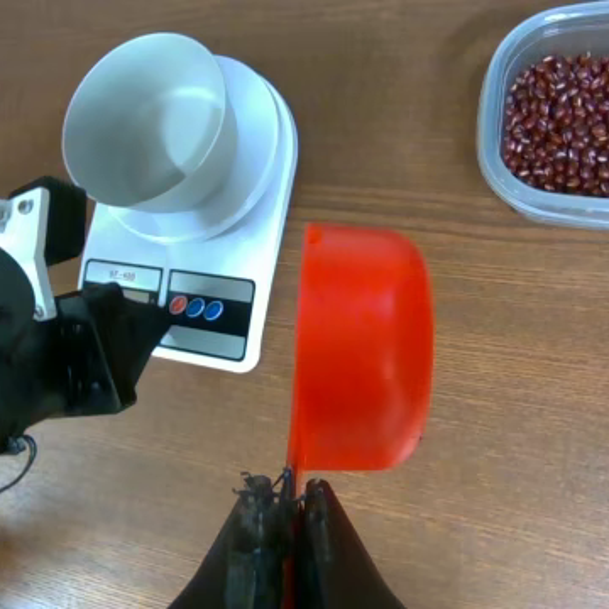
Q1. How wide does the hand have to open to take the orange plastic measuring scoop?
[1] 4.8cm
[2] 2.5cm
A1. [2] 2.5cm

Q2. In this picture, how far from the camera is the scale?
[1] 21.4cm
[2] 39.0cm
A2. [2] 39.0cm

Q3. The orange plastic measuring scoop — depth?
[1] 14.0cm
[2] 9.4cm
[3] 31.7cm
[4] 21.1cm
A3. [2] 9.4cm

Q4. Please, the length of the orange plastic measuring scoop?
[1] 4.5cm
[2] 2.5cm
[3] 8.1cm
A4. [1] 4.5cm

